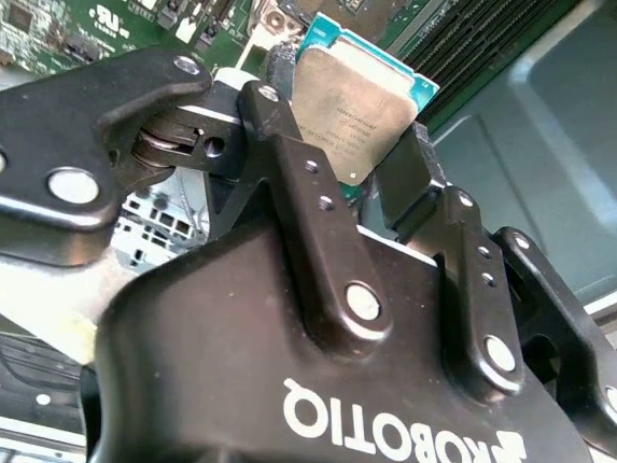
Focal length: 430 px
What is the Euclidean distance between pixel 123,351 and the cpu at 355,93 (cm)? I'd say 11.9 centimeters.
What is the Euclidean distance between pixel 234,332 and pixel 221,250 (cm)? I'd say 1.8 centimeters.
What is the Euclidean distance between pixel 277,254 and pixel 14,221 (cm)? I'd say 4.2 centimeters.
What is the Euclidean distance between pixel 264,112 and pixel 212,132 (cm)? I'd say 1.5 centimeters.
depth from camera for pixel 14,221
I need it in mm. The camera is 62 millimeters from pixel 14,221.
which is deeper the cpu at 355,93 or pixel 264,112 the cpu at 355,93
